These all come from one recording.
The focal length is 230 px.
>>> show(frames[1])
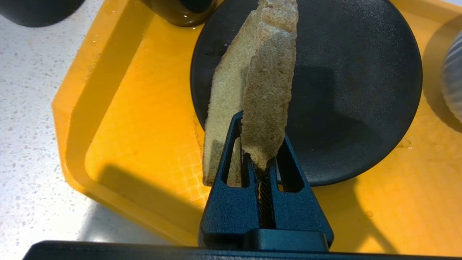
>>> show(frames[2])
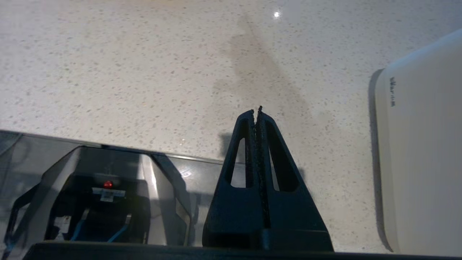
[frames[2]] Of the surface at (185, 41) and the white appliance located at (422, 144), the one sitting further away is the surface at (185, 41).
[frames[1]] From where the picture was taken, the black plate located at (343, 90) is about 0.209 metres away.
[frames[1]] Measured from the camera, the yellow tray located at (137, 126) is 0.237 metres away.
